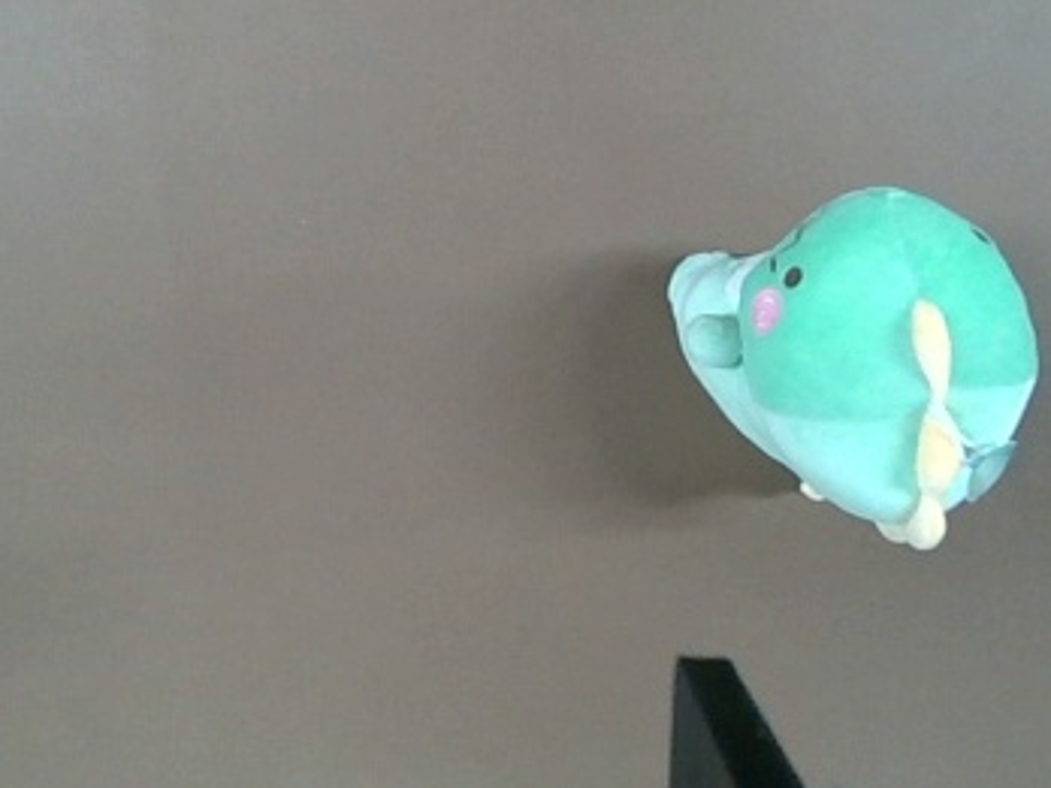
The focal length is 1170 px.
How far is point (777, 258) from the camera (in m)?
0.447
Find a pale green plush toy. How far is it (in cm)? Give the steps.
Pixel: (865, 345)
Edges: (774, 248), (1005, 466)
Apparent size = sqrt((1005 - 774)^2 + (466 - 248)^2) = 318 px
Real size: about 11.1 cm
Depth = focal length * real size / apparent size = 1170 * 11.1 / 318 = 40.8 cm
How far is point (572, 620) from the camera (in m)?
0.609
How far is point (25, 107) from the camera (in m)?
0.591
